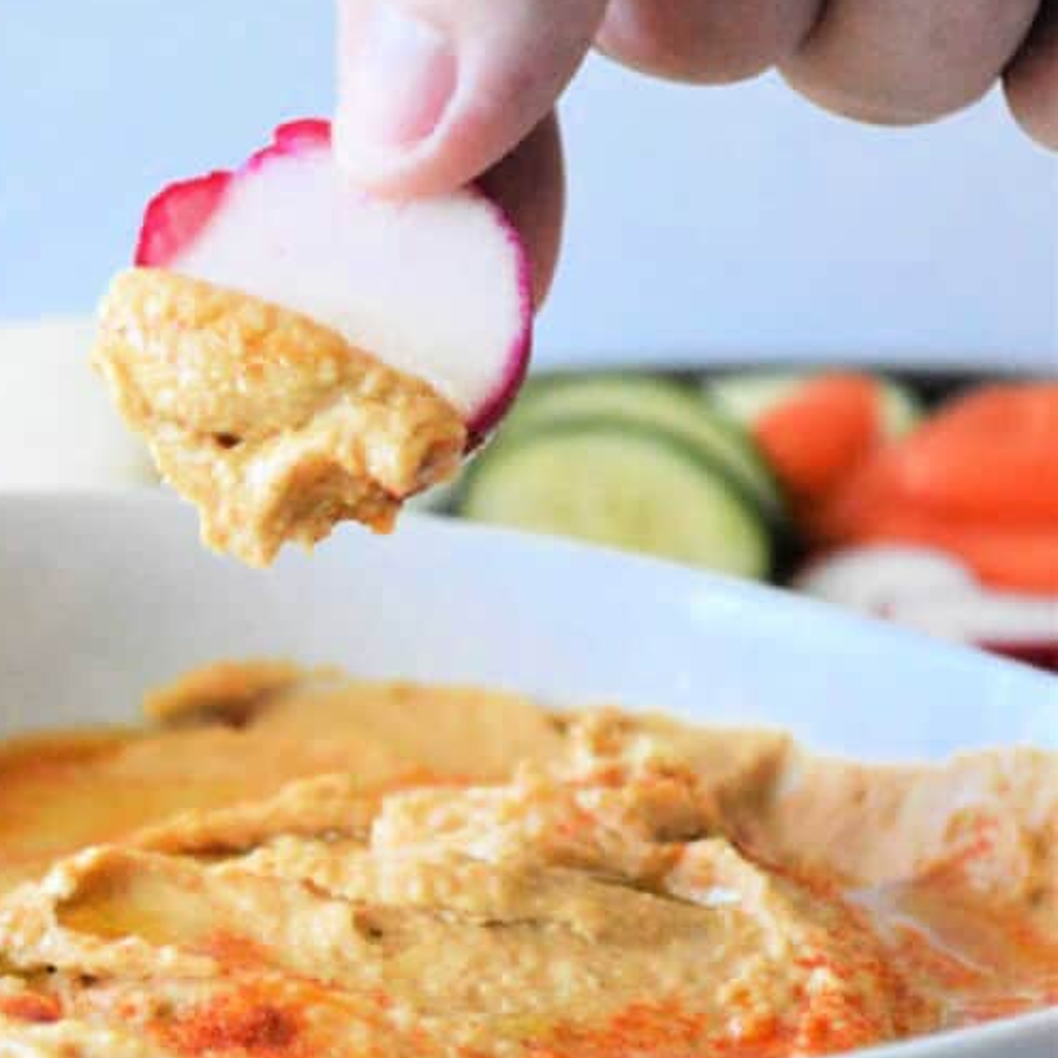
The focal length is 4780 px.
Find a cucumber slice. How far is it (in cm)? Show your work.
Location: (620, 494)
Edge pixels: (473, 462), (770, 531)
Size in the image = sqrt((770 - 473)^2 + (531 - 462)^2) = 305 px
Real size: about 4.3 cm
Distance = focal length * real size / size in the image = 4780 * 4.3 / 305 = 67.4 cm
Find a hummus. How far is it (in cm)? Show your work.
Location: (263, 413)
Edge pixels: (99, 328), (417, 490)
Size in the image = sqrt((417 - 99)^2 + (490 - 328)^2) = 357 px
Real size: about 3.1 cm
Distance = focal length * real size / size in the image = 4780 * 3.1 / 357 = 41.5 cm
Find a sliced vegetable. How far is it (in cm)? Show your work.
Location: (360, 263)
Edge pixels: (174, 182), (531, 336)
Size in the image = sqrt((531 - 174)^2 + (336 - 182)^2) = 389 px
Real size: about 3.4 cm
Distance = focal length * real size / size in the image = 4780 * 3.4 / 389 = 41.8 cm
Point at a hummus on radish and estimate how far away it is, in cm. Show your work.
Location: (315, 340)
Edge pixels: (116, 400), (526, 283)
Size in the image = sqrt((526 - 116)^2 + (400 - 283)^2) = 426 px
Real size: about 3.7 cm
Distance = focal length * real size / size in the image = 4780 * 3.7 / 426 = 41.5 cm
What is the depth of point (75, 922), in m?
0.41
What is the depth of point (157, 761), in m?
0.48
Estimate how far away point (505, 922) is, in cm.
41.0
